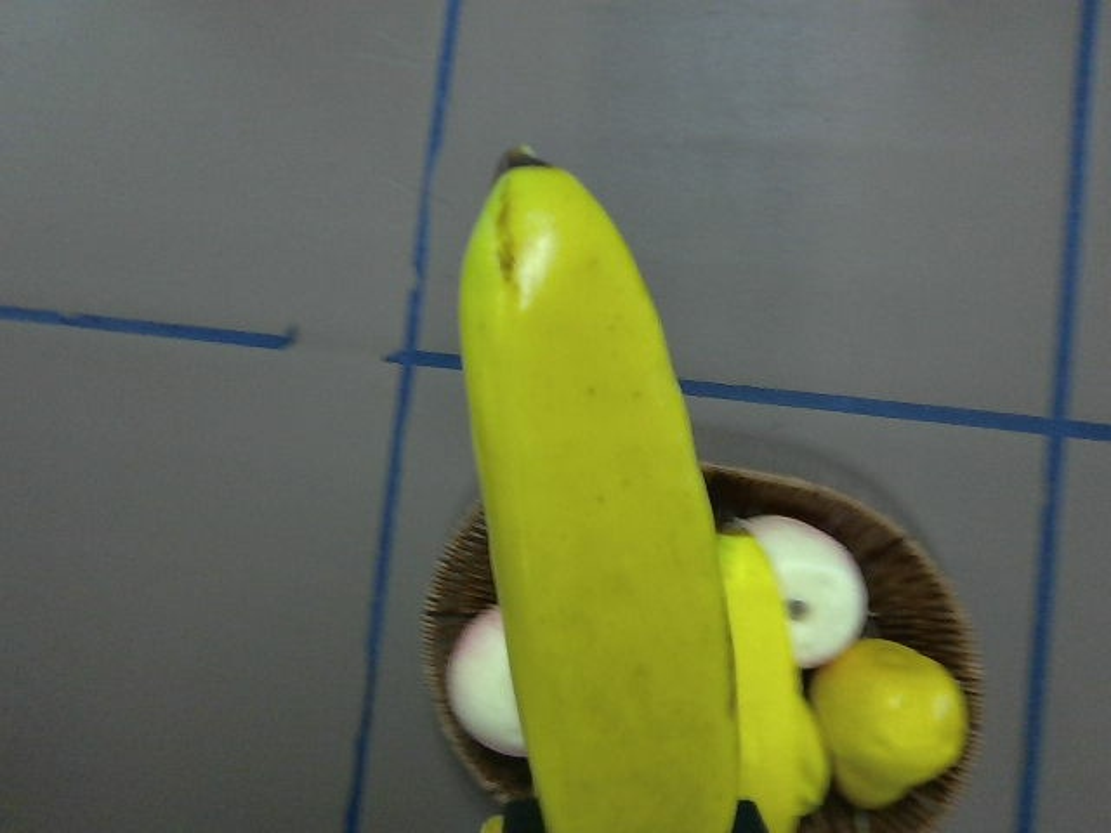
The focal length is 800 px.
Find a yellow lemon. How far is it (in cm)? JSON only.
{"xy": [889, 703], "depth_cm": 40.0}
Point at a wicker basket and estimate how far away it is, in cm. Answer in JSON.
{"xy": [912, 603], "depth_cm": 45.0}
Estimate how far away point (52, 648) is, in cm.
57.0
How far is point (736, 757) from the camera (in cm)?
13.3
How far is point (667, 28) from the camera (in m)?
0.523
